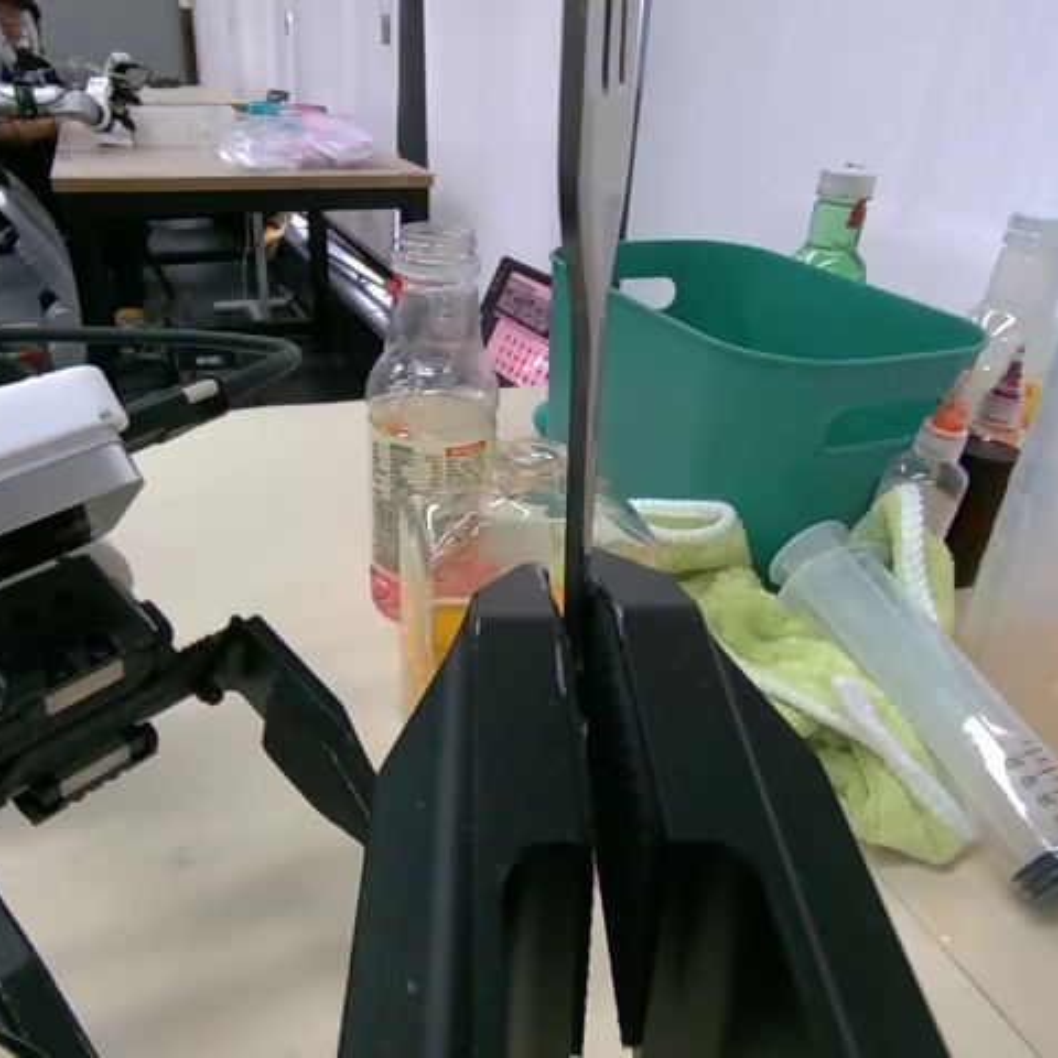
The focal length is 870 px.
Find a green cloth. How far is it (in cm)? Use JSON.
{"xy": [898, 803], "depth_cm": 32.8}
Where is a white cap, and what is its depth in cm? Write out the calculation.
Location: (843, 186)
Endpoints: (818, 184), (873, 184)
Size in the image = 873 − 818 = 55 px
True size ≈ 3.8 cm
Distance = focal length × true size / size in the image = 870 × 3.8 / 55 = 60.1 cm
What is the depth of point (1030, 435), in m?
0.359
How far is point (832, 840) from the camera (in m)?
0.061
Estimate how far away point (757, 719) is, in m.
0.068
